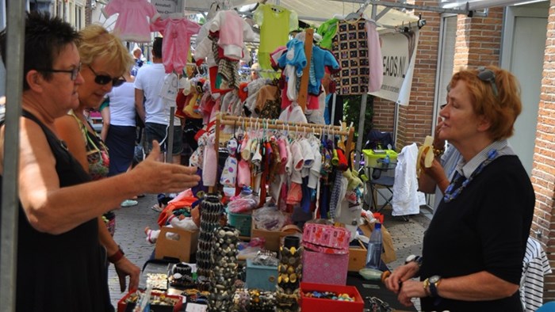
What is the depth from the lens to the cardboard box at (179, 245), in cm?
416.4
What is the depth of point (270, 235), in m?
4.305
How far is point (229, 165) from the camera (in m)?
4.461
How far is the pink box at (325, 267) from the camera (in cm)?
369.9
